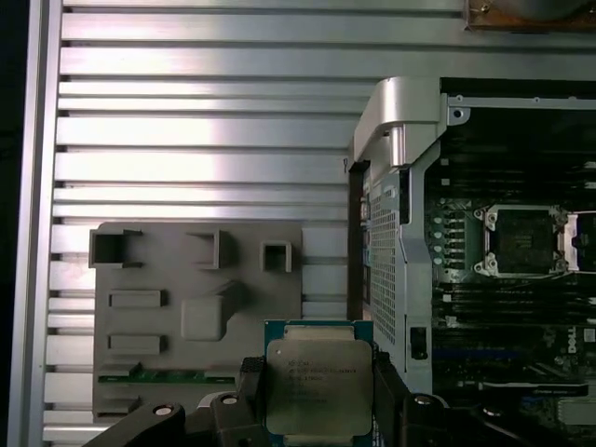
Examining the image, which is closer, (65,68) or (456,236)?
(456,236)

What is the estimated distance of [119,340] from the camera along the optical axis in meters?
0.38

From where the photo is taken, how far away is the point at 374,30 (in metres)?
0.41

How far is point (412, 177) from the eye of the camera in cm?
24.6

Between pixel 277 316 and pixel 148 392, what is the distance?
0.514 feet

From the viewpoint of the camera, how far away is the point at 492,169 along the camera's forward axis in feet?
1.25

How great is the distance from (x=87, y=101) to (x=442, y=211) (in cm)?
40.5

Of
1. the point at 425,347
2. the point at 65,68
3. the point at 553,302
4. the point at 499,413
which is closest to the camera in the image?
the point at 499,413

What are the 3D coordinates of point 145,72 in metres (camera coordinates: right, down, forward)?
(-0.168, -0.174, 0.411)

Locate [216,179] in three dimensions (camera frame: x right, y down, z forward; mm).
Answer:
(-87, -53, 405)

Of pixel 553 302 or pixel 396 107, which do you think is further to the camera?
pixel 553 302

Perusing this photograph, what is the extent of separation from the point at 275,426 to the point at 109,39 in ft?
1.46

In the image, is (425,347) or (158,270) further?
(158,270)

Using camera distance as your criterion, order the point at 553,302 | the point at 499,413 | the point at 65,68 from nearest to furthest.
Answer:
the point at 499,413, the point at 553,302, the point at 65,68

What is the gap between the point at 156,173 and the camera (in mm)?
405

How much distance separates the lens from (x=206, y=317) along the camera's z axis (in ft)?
0.82

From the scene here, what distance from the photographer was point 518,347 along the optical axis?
1.219 feet

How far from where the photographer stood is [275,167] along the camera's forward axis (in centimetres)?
40.5

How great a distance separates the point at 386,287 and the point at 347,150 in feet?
0.60

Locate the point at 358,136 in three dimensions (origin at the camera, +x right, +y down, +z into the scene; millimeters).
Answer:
(55, -80, 327)

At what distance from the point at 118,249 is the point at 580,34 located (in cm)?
56.3

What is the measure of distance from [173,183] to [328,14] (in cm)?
25.7

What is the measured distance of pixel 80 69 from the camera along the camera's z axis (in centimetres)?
41.1
